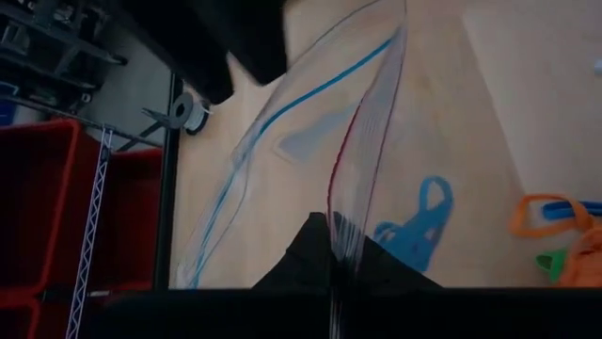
1. If you stretched a string from the spot at <74, 60> straight to the spot at <58, 227>, how long would it be? Give it in centimetres.
297.5 centimeters
2. If you stretched a string from the spot at <435, 44> straight to the spot at <67, 54>, how long would it be? Give it in centimetres.
357.2 centimeters
3. If you stretched a string from the spot at <32, 160> straight to the spot at <576, 180>, how long would it be? Give it in centimetres.
147.9 centimeters
4. depth of the spot at <576, 180>
Give it in centimetres.
21.3 centimeters
5. Compared with the spot at <32, 160>, is the spot at <74, 60> closer to the camera?
no
